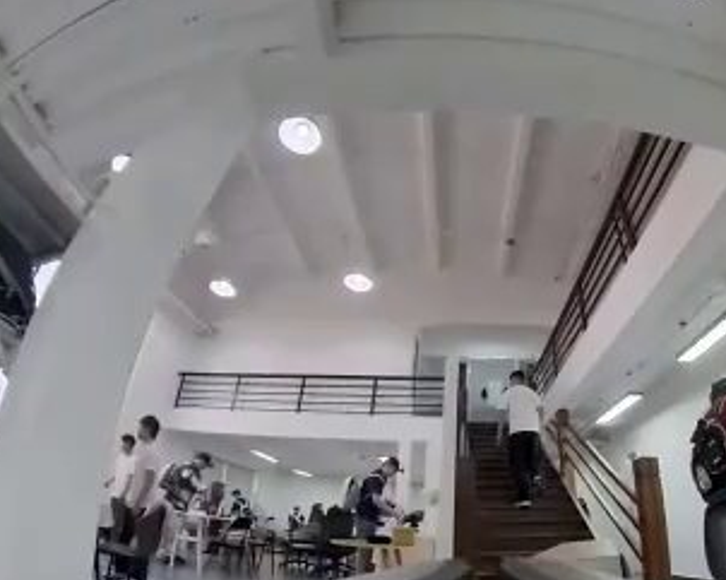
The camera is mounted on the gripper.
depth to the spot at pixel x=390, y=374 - 6.98 metres.
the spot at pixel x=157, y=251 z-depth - 1.21 metres.
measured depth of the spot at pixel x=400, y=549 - 1.88 metres.
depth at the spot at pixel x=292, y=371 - 7.27 metres.
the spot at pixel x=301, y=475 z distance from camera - 7.33 metres.
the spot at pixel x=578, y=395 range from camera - 3.75 metres.
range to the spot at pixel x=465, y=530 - 1.98 metres.
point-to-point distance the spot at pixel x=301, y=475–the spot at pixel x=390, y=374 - 3.00 metres.
